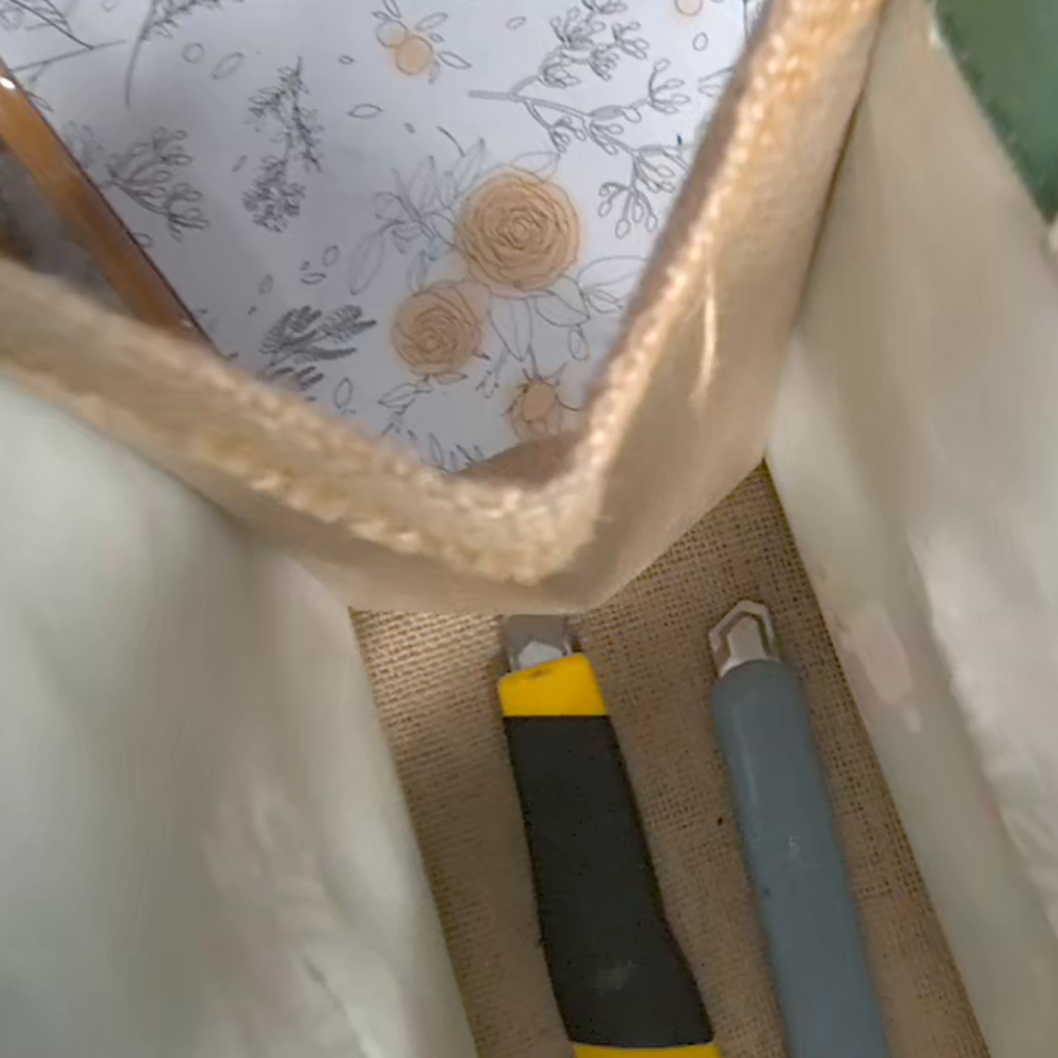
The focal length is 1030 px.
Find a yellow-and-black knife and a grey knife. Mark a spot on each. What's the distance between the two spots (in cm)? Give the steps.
Yellow-and-black knife: at (618, 929), depth ≈ 29.5 cm
Grey knife: at (805, 929), depth ≈ 30.4 cm
Difference across the image ≈ 5.5 cm
Depth difference = 30.4 − 29.5 = 0.9 cm
Total distance = √(difference across the image² + depth difference²) = √(5.5² + 0.9²) = 5.6 cm
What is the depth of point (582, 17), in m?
0.35
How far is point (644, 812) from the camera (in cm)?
30.9
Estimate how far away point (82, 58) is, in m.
0.32
